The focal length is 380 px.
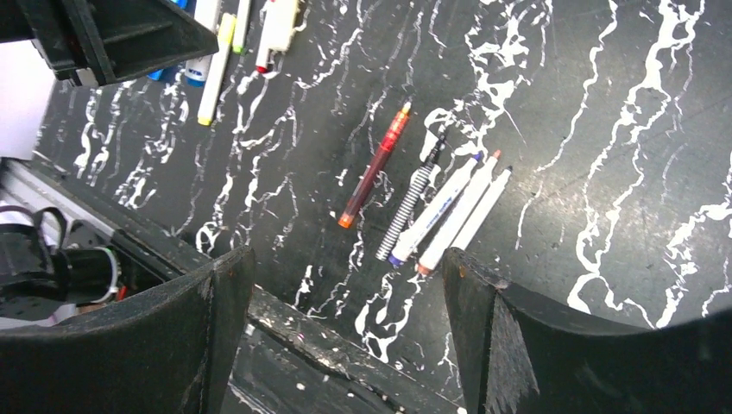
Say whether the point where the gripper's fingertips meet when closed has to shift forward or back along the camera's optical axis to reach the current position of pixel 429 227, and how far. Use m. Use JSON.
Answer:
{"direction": "forward", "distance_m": 0.153}

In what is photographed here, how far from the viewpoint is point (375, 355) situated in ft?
1.033

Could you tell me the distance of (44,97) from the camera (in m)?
0.573

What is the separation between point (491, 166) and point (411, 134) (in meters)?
0.074

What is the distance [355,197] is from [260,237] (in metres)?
0.113

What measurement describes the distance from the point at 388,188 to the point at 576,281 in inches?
6.29

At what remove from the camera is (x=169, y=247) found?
1.392ft

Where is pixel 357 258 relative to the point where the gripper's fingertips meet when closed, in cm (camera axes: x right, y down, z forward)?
(0.0, 2.4, 18.1)

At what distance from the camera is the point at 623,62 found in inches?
10.35

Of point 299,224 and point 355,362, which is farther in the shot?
point 299,224

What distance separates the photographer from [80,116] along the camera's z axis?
0.511 meters

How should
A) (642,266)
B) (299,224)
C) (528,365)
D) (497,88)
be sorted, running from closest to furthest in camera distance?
(528,365) → (642,266) → (497,88) → (299,224)

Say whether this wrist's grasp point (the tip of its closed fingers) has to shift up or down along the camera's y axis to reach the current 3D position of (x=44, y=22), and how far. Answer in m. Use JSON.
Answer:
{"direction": "up", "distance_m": 0.110}

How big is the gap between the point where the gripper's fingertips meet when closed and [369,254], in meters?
0.179

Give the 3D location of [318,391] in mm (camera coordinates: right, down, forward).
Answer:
(-43, 163, 336)

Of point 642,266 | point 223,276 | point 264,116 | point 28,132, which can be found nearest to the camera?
point 223,276

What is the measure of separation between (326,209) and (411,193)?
0.084 m

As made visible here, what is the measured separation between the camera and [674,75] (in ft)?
0.822

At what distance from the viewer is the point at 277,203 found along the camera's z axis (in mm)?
369

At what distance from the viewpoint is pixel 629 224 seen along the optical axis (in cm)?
25.4

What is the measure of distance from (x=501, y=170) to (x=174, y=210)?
1.154 ft

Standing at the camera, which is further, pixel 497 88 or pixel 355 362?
pixel 355 362

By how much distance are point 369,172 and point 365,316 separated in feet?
0.408

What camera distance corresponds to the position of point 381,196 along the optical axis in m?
0.327

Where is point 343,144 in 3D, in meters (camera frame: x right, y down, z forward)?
(-0.021, -0.061, 0.346)

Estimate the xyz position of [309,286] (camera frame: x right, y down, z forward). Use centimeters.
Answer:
(-5.3, 7.0, 34.7)
